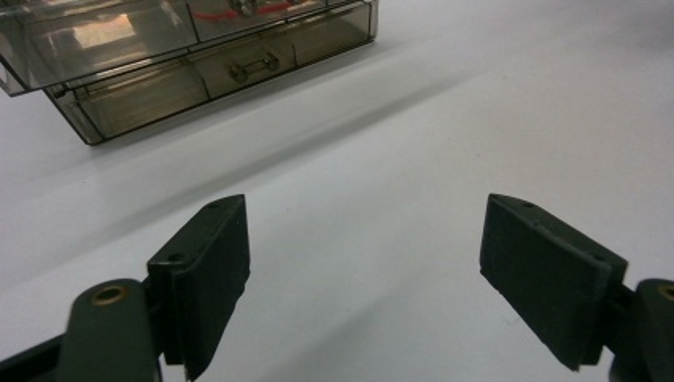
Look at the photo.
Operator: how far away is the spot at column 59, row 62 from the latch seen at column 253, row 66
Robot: Somewhere around 12.0 centimetres.
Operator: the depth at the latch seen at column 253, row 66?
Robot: 26.2 centimetres or so.
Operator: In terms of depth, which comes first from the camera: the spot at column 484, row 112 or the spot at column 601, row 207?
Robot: Should be the spot at column 601, row 207.
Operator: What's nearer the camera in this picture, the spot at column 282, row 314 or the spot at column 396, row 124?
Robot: The spot at column 282, row 314 is the nearer one.
